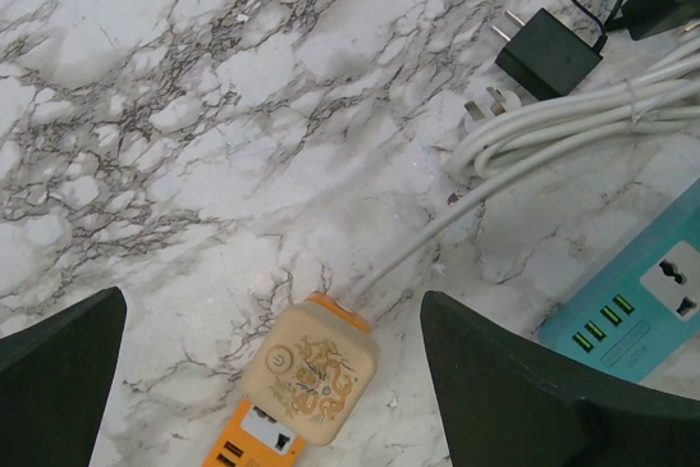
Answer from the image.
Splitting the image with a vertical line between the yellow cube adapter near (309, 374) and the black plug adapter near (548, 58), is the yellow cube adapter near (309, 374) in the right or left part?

Left.

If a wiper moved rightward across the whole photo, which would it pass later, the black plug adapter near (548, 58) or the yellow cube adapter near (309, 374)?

The black plug adapter.

